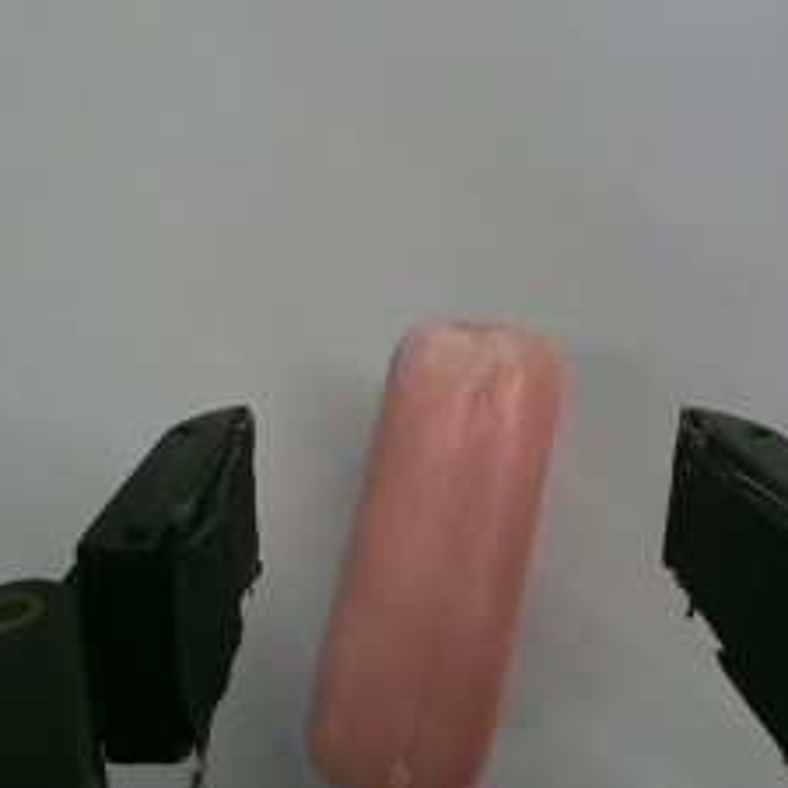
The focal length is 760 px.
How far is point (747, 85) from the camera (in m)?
0.192
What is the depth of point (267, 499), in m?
0.175
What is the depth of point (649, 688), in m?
0.161
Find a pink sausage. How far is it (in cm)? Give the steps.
Pixel: (418, 642)
Edges: (350, 543), (522, 580)
Size in pixels = sqrt((522 - 350)**2 + (580 - 543)**2) = 176 px
Physical size ~ 2.7 cm
Distance = focal length * physical size / size in pixels = 760 * 2.7 / 176 = 11.7 cm
